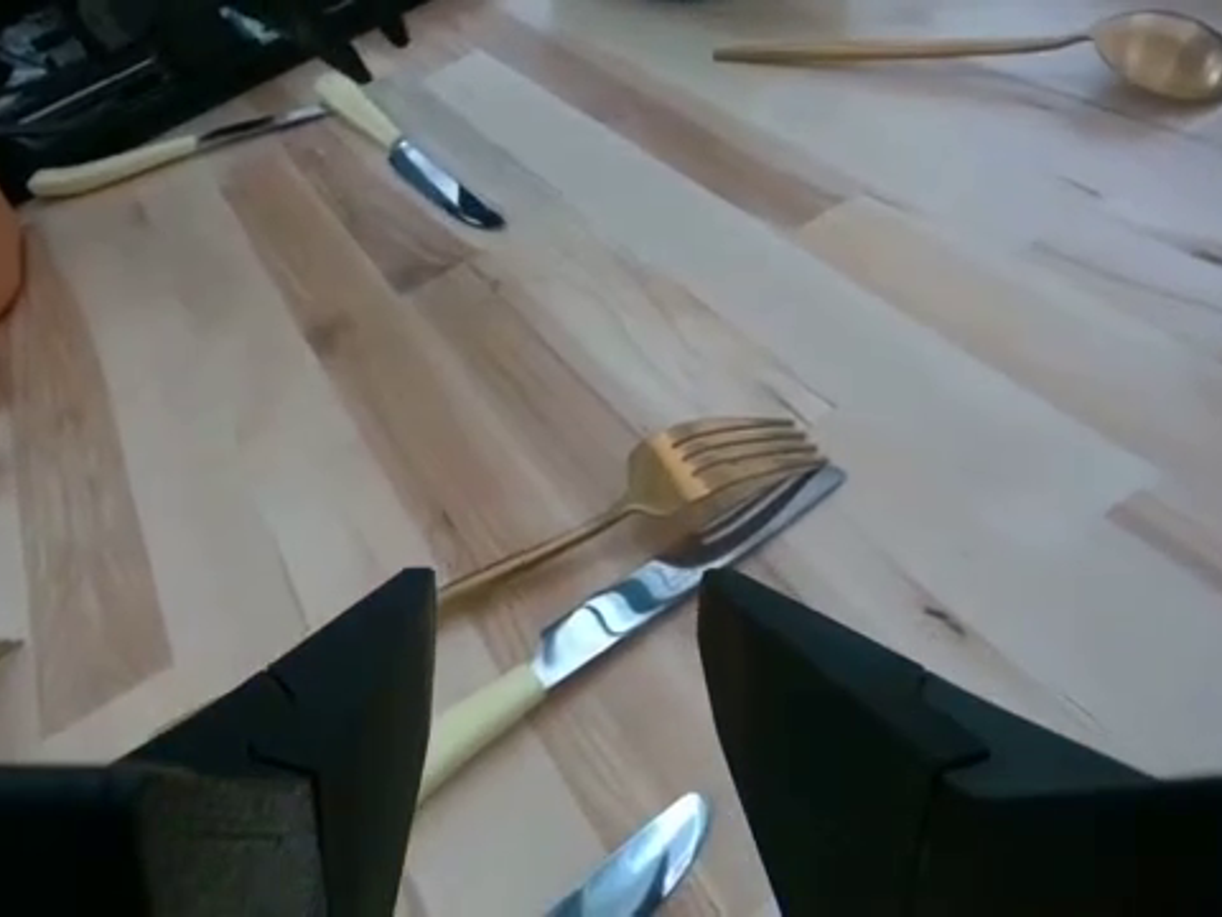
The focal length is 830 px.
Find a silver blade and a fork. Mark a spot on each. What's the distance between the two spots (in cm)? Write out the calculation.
Silver blade: at (622, 610), depth ~ 22.7 cm
Fork: at (724, 457), depth ~ 23.7 cm
Offset in the image plane ~ 5.2 cm
Depth offset = 23.7 - 22.7 = 1.0 cm
Straight-line distance = sqrt(offset in the image plane**2 + depth offset**2) = sqrt(5.2**2 + 1.0**2) = 5.3 cm
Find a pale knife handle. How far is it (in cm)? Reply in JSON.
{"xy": [487, 714], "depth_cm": 21.9}
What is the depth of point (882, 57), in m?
0.38
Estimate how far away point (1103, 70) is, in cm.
32.8
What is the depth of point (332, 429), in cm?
31.3
